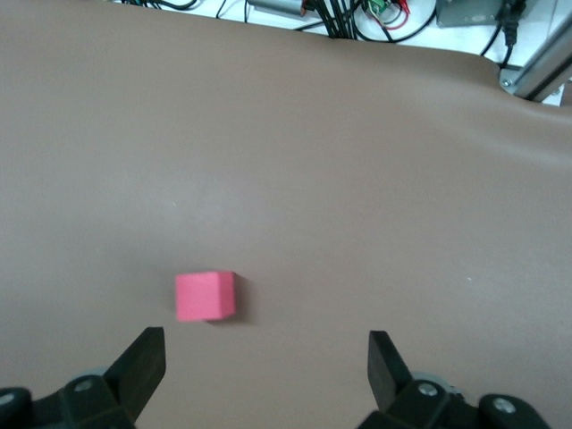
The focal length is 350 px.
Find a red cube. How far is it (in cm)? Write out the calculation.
Location: (206, 296)
Endpoints: (175, 297), (235, 295)
Size in the image = sqrt((235 - 175)^2 + (297 - 295)^2) = 60 px
Physical size: about 8.1 cm
Depth = focal length * physical size / size in the image = 350 * 8.1 / 60 = 47.2 cm
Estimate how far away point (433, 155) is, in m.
0.476
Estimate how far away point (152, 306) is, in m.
0.515
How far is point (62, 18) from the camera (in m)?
0.624
